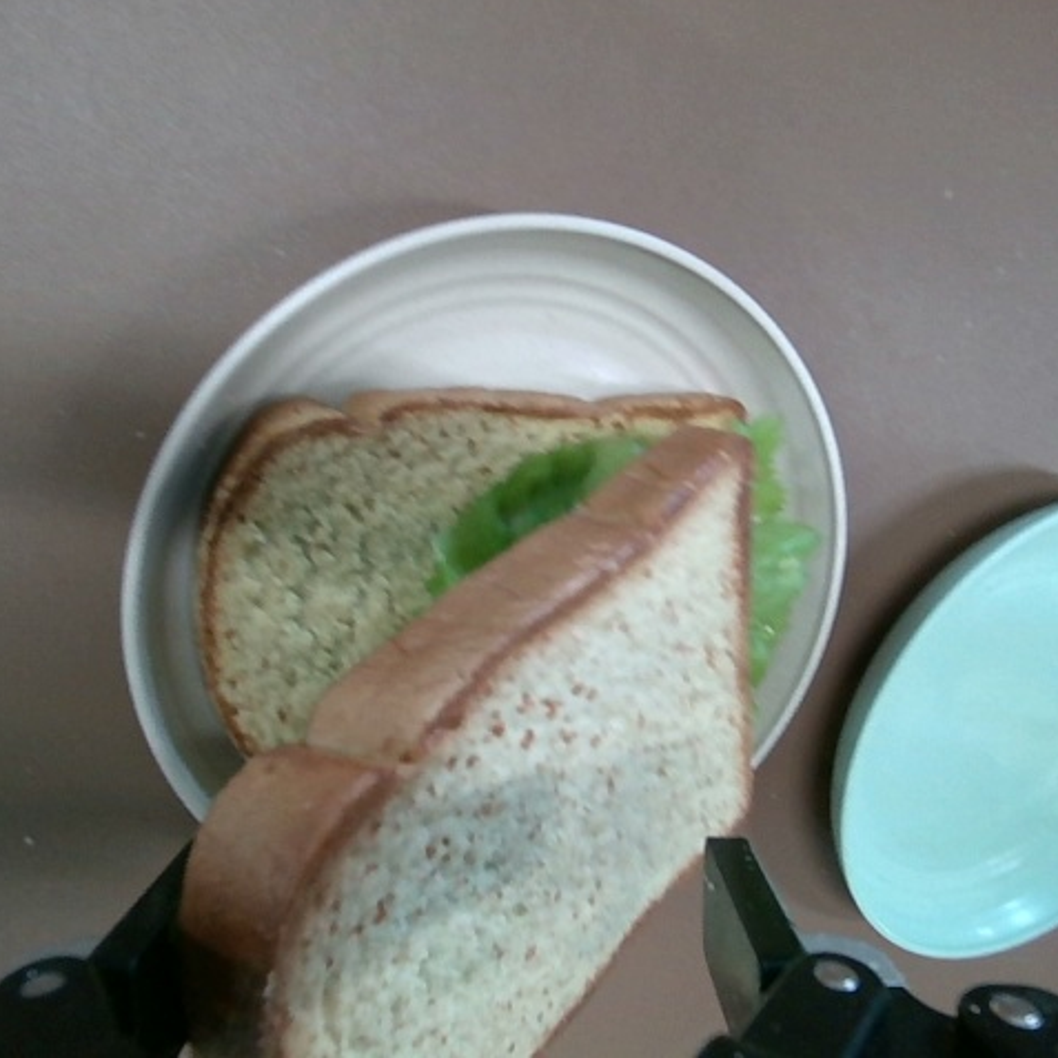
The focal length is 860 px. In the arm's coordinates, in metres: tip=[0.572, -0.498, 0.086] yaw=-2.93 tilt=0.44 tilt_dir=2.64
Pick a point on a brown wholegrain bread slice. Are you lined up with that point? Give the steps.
Brown wholegrain bread slice: at (491, 797)
Going straight down, the gripper lands at: (472, 860)
Offset right in the image: about 0.001 m
Offset up in the image: about 0.026 m
Image right, in the arm's axes = (cos(yaw), sin(yaw)) = (cos(-2.93), sin(-2.93)) = (-0.978, -0.210)
Image up, in the arm's axes = (-sin(yaw), cos(yaw)) = (0.210, -0.978)
Move = offset right * image right + offset up * image up = 0.001 * (-0.978, -0.210) + 0.026 * (0.210, -0.978) = (0.004, -0.026) m
Goal = tip + move = (0.572, -0.498) + (0.004, -0.026) = (0.576, -0.524) m
Length of the move = sqrt(0.004^2 + (-0.026)^2) = 0.026 m
Lined up (within 0.02 m)? 0.026 >= 0.02, so no
